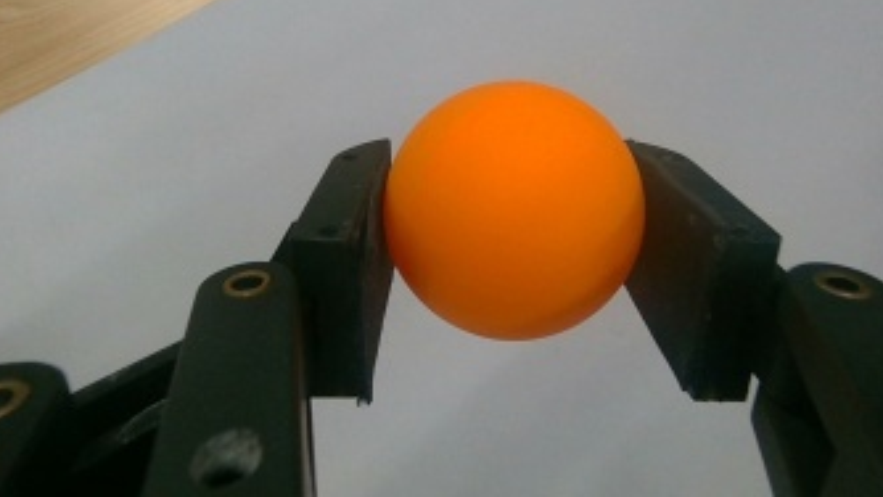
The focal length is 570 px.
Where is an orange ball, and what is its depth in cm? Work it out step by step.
Pixel: (514, 199)
Edge pixels: (384, 210), (643, 210)
Size in the image = 643 - 384 = 259 px
Real size ≈ 4.1 cm
Depth = focal length * real size / size in the image = 570 * 4.1 / 259 = 9.0 cm
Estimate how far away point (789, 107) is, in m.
0.29
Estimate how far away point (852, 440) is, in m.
0.05
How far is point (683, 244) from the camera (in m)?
0.08
